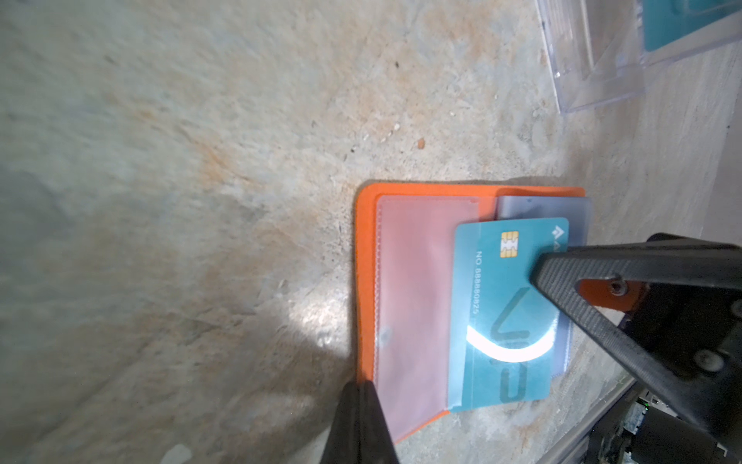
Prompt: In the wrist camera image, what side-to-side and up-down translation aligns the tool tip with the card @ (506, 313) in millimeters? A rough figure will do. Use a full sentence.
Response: Aiming the tool tip at the card @ (506, 313) without moving forward requires 70 millimeters right and 9 millimeters up.

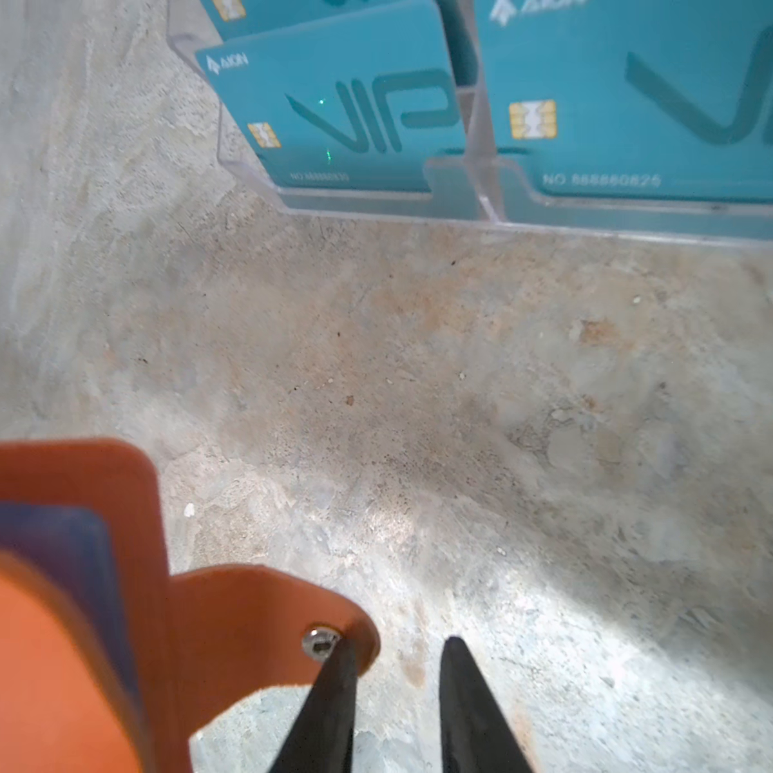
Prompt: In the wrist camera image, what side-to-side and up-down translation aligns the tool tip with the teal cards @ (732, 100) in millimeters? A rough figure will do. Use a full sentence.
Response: Aiming the tool tip at the teal cards @ (732, 100) without moving forward requires 66 millimeters right and 101 millimeters up.

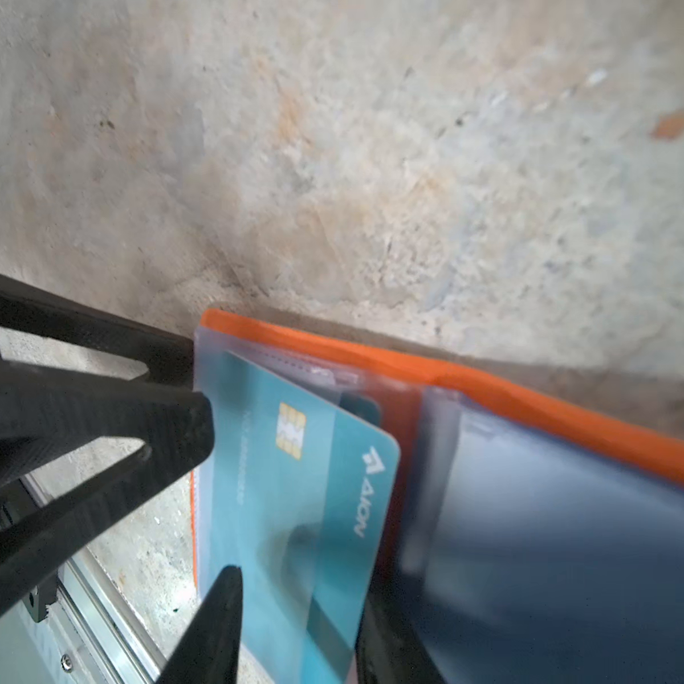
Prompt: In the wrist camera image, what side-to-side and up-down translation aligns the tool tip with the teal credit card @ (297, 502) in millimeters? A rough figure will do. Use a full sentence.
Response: Aiming the tool tip at the teal credit card @ (297, 502) without moving forward requires 2 millimeters right and 22 millimeters up.

